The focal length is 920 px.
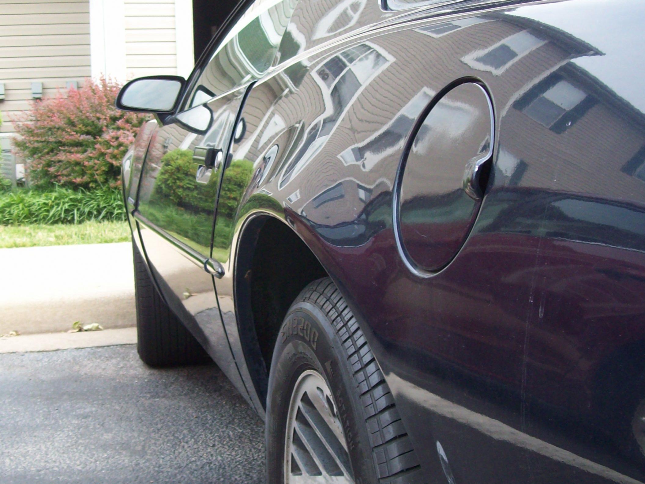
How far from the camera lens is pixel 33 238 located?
748 cm

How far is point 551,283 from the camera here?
3.52ft

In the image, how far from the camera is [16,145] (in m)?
9.70

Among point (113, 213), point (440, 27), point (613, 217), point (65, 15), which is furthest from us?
point (65, 15)

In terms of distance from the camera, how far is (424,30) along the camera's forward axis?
5.12ft

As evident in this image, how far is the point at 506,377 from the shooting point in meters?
1.14

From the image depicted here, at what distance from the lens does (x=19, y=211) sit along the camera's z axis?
8687 mm

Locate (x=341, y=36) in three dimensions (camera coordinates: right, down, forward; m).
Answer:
(0.04, -0.46, 2.04)

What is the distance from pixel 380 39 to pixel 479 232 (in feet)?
2.15

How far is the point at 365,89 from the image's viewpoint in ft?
5.42

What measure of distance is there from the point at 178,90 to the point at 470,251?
248 centimetres

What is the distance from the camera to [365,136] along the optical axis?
1.56 meters

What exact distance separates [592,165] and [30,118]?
9449 mm

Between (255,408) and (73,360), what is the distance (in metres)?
2.45

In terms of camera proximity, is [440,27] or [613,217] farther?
[440,27]

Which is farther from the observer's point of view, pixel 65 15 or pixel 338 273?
pixel 65 15

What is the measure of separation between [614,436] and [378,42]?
97 centimetres

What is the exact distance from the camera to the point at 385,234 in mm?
1416

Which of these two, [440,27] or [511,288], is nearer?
[511,288]

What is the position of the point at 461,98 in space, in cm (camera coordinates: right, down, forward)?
(20, -21, 132)

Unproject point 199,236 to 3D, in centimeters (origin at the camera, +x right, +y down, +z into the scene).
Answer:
(-35, -2, 258)

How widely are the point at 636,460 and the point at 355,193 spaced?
0.70 m

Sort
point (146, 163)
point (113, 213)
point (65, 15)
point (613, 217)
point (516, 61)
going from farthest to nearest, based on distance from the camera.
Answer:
point (65, 15) → point (113, 213) → point (146, 163) → point (516, 61) → point (613, 217)
